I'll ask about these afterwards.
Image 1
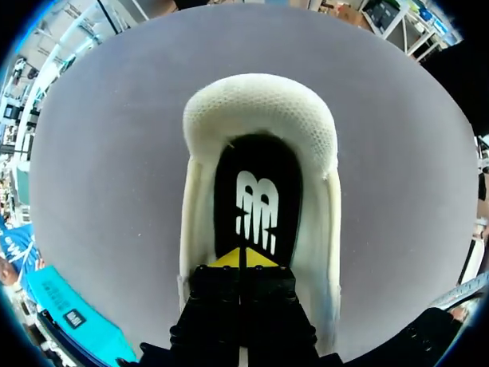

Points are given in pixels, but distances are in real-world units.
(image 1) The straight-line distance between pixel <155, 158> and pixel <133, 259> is 13.3 cm.
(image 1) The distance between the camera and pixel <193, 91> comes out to 16.0 cm.
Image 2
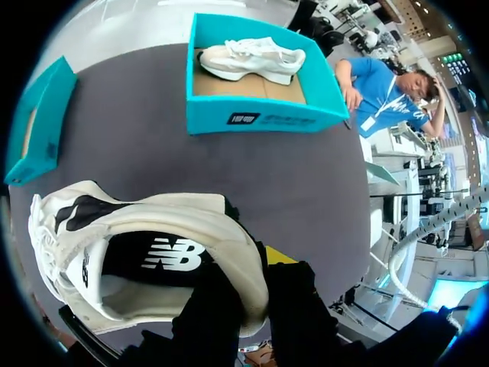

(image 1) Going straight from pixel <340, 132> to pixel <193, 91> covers 16.1 cm.
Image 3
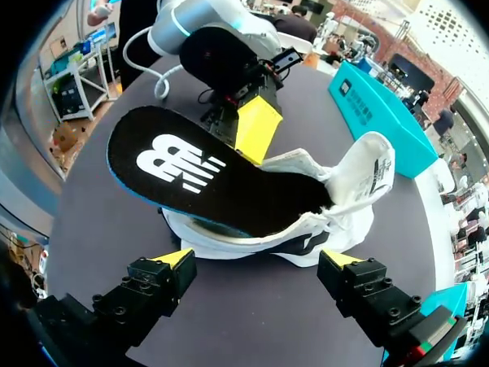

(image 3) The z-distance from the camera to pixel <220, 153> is 10.5 cm.
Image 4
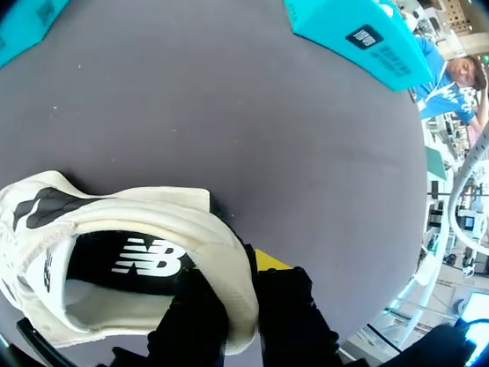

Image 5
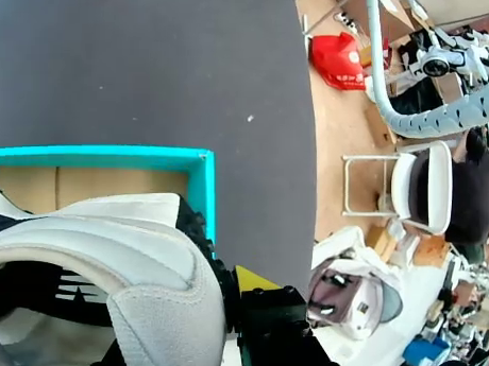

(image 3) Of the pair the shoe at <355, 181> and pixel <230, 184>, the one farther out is the shoe at <355, 181>.
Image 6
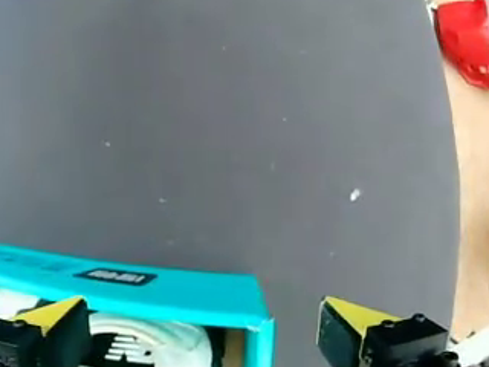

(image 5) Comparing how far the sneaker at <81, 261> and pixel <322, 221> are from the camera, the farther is pixel <322, 221>.
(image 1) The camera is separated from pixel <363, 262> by 14.4 cm.
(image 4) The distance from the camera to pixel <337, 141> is 23.7 cm.
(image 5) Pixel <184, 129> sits 33.2 cm from the camera.
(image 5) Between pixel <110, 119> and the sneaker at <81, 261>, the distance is 30.5 cm.
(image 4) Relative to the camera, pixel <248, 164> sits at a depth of 19.0 cm.
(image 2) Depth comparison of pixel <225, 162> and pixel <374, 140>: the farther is pixel <374, 140>.
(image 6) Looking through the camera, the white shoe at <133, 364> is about 23.7 cm away.
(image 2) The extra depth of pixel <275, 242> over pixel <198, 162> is 6.1 cm.
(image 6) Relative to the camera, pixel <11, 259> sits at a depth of 22.2 cm.
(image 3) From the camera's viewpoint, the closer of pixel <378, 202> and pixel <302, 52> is pixel <378, 202>.
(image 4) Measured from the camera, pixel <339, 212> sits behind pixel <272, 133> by 4.0 cm.
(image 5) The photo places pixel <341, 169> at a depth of 143.3 cm.
